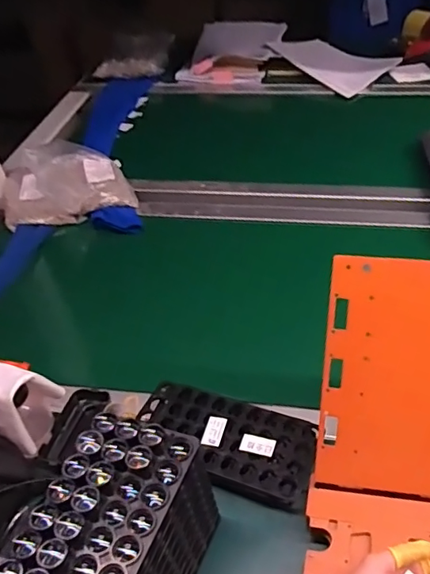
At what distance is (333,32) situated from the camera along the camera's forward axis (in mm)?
2244

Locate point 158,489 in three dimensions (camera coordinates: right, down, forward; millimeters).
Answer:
(-47, 173, 431)

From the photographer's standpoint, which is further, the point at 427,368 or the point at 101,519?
the point at 427,368

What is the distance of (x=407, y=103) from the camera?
4.017 ft

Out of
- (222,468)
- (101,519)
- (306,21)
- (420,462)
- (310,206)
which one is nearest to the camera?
(101,519)

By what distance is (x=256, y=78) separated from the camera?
136.1cm

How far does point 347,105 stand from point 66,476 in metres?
1.052

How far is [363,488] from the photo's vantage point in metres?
0.503

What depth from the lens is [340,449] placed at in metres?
0.513

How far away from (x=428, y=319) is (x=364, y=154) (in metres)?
0.818

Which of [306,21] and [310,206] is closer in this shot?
[310,206]

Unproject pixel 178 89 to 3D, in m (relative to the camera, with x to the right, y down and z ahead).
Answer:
(-0.078, -0.455, 1.386)

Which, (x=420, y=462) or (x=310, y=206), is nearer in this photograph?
(x=420, y=462)

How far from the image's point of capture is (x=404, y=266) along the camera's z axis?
501 mm

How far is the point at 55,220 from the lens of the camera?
3.304 ft

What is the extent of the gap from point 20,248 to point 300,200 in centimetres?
50.6

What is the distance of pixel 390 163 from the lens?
1.241 metres

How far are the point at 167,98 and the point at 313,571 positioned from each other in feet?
3.801

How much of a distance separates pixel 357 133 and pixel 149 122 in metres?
0.468

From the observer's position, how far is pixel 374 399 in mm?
505

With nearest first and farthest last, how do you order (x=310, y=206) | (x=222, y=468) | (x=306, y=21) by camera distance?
1. (x=222, y=468)
2. (x=310, y=206)
3. (x=306, y=21)

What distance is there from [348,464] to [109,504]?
9.49 inches

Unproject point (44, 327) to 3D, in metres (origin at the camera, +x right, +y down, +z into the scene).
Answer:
(-0.329, 0.090, 1.075)
